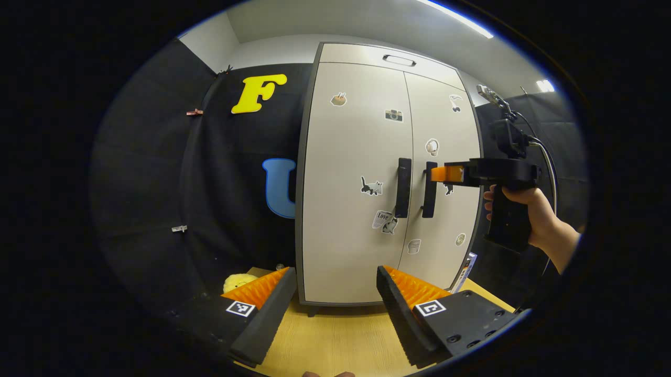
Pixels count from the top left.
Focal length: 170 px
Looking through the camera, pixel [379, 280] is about 134 mm away.
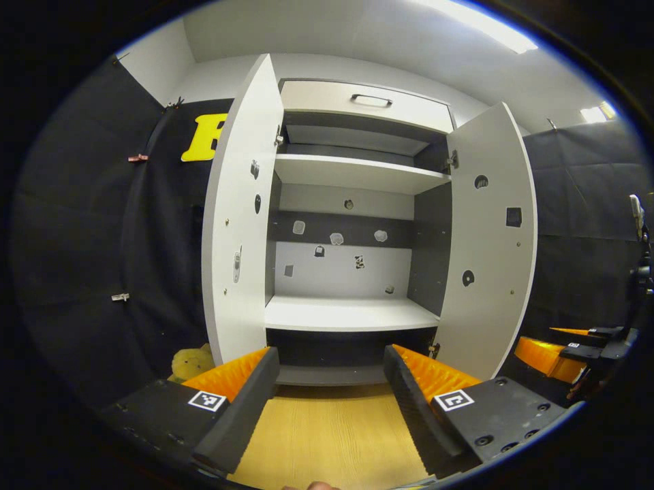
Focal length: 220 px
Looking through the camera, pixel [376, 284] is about 744 mm away.
